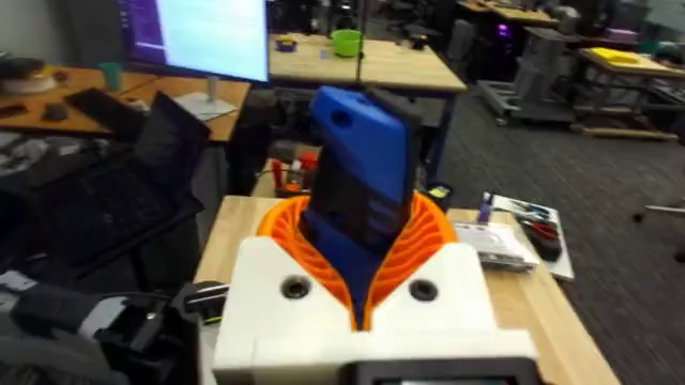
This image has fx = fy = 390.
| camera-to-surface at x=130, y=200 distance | 1000 millimeters |
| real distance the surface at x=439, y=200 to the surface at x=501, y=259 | 196 millimeters |
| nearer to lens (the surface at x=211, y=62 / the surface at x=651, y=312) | the surface at x=211, y=62 |
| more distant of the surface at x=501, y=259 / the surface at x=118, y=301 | the surface at x=501, y=259 |
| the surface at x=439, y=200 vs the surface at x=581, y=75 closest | the surface at x=439, y=200 |
